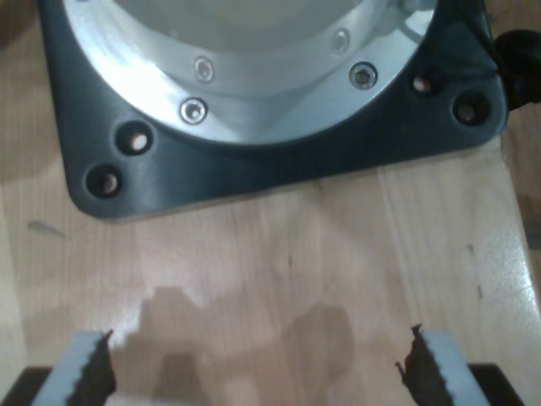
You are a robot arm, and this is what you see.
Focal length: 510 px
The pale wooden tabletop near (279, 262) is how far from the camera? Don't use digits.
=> seventeen centimetres
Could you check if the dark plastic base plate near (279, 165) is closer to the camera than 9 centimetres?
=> no
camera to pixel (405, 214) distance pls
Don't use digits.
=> seventeen centimetres
